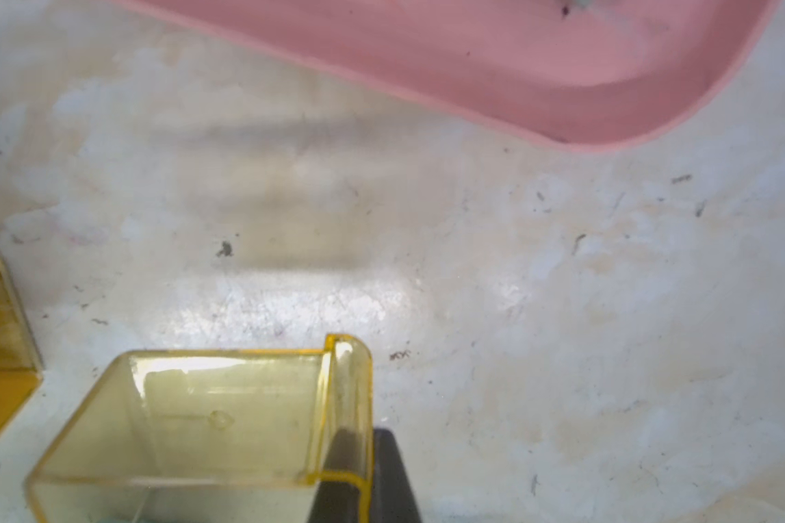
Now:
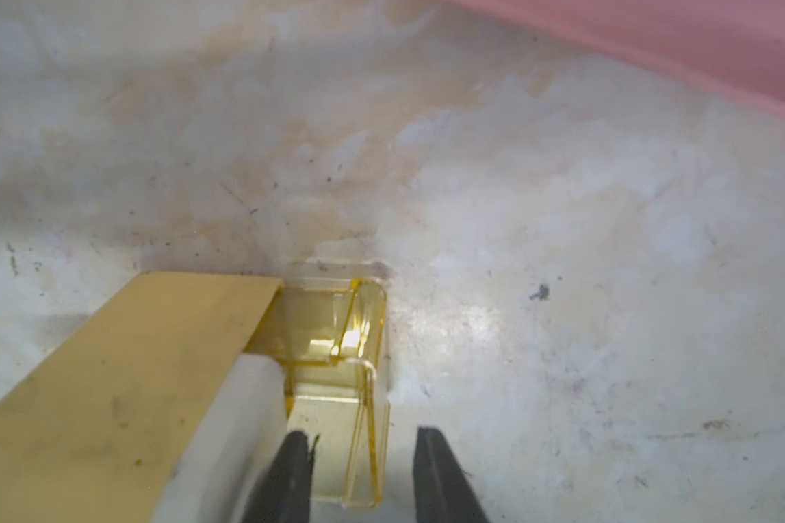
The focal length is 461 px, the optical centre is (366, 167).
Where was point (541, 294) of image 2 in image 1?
[226, 251]
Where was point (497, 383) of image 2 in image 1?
[209, 338]
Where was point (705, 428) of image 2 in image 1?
[392, 359]
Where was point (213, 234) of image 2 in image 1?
out of view
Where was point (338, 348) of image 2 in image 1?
moved
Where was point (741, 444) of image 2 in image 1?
[423, 370]
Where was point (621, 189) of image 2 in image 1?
[268, 150]
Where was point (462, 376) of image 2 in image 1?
[176, 335]
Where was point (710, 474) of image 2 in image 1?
[406, 400]
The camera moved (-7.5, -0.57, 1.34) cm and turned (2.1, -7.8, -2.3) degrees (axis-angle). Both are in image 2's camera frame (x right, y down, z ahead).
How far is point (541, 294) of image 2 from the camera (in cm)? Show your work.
Match in image 1: (226, 251)
Lens distortion: small, but non-square pixels can throw off triangulation
Estimated depth ≈ 13.2 cm
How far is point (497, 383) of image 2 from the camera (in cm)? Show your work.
Match in image 1: (209, 338)
Lens distortion: small, but non-square pixels can throw off triangulation
Estimated depth ≈ 14.5 cm
